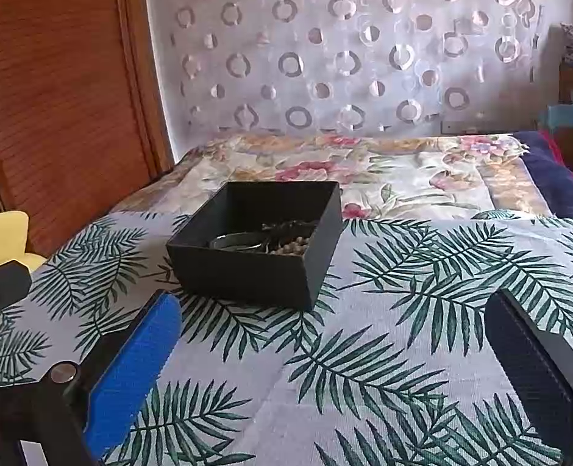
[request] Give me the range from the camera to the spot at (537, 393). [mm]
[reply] About 66 mm
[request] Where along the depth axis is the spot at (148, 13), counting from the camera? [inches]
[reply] About 79.9 in
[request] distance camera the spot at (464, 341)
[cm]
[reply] About 24.1 cm
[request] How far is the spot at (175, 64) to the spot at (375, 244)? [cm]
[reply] About 226.1 cm
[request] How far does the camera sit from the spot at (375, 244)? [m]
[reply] About 0.365 m
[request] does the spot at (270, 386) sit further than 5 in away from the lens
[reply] Yes
